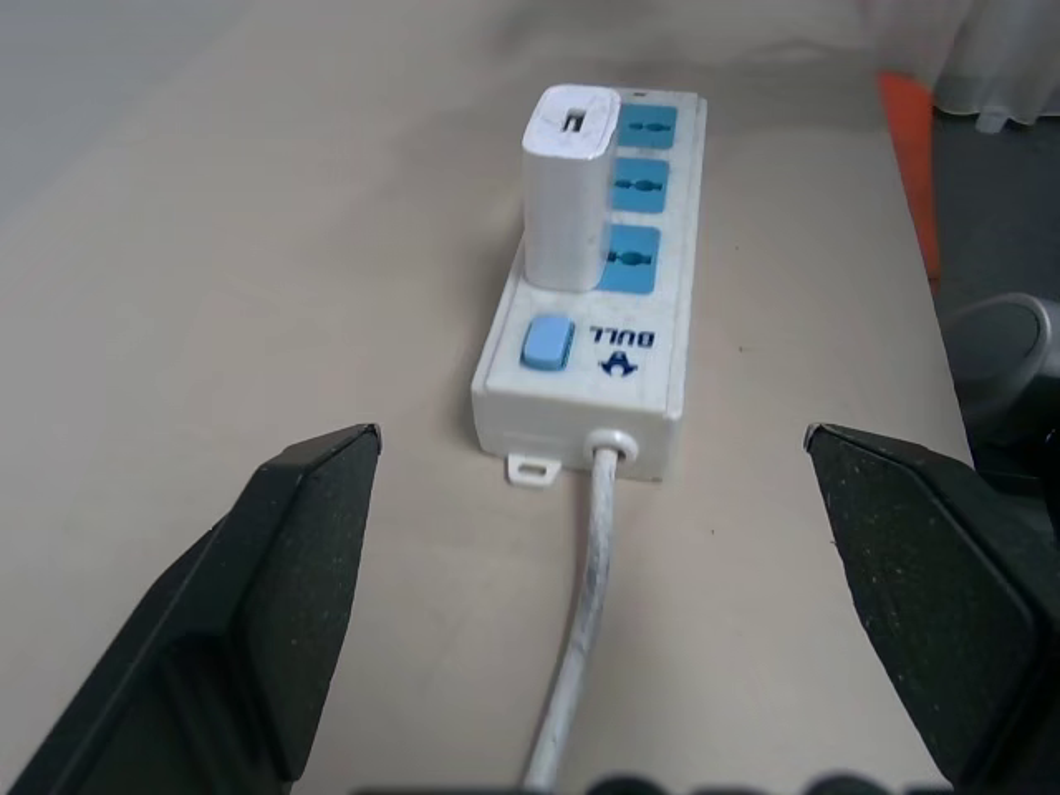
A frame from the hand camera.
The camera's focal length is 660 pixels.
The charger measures 22 mm across.
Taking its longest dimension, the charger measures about 56 mm.
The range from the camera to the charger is 165 mm.
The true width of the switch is 13 mm.
